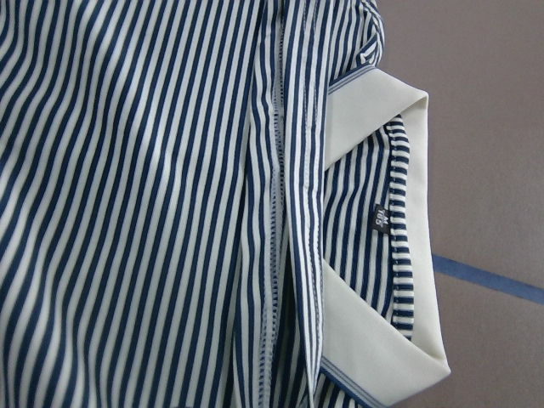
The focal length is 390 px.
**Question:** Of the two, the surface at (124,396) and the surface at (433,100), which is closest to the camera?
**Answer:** the surface at (124,396)

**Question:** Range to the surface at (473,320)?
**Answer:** about 9.0 in

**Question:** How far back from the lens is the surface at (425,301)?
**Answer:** about 8.1 in

